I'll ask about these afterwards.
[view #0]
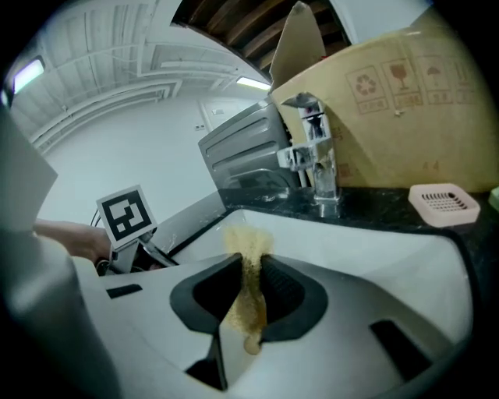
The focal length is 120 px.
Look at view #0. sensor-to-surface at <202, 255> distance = 25.2 cm
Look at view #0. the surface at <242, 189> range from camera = 46.4 cm
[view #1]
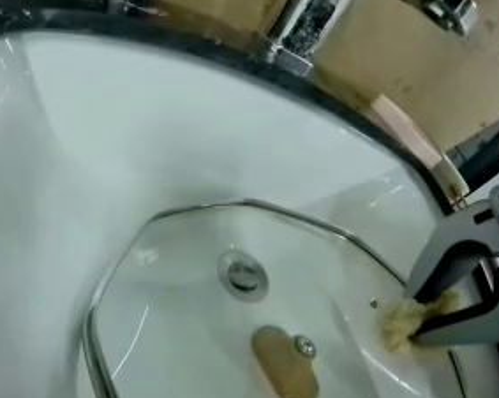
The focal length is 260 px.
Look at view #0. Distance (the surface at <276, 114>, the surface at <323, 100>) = 25.0 cm
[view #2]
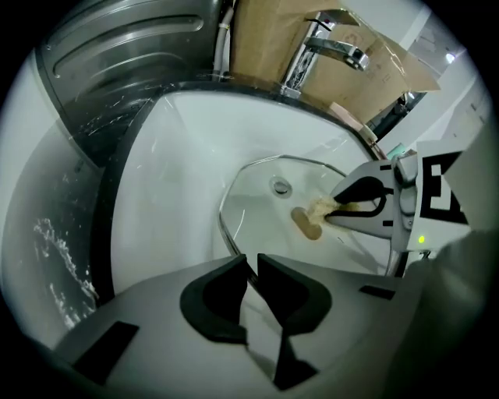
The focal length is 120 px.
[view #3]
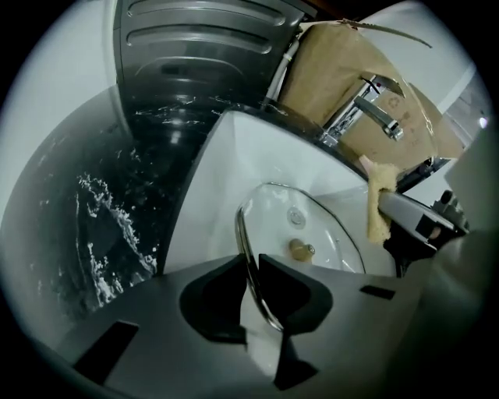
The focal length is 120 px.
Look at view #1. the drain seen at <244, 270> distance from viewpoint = 27.9 cm
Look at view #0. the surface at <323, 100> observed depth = 14.8 cm
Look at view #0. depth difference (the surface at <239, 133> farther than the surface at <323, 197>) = 26.5 cm
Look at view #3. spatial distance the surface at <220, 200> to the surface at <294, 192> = 22.0 cm
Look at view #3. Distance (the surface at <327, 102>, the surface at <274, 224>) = 31.6 cm
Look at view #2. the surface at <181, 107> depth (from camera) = 13.6 cm
